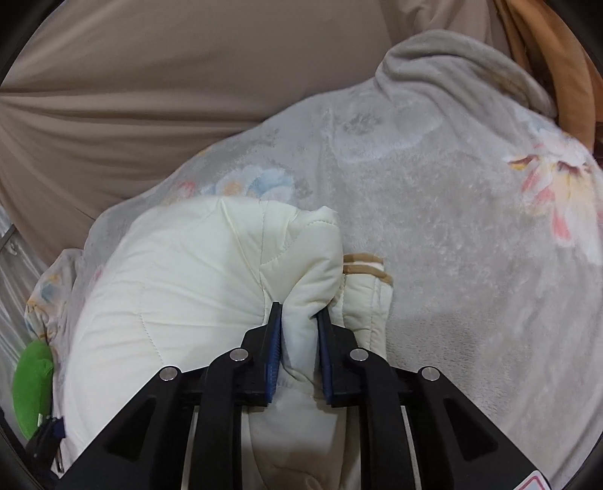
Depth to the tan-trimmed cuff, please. around 0.122 m
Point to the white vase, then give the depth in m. I'd need a view that shows the white vase, and this one doesn't.
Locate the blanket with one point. 452,226
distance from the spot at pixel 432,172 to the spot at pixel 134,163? around 0.623 m
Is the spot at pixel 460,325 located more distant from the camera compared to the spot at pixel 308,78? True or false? false
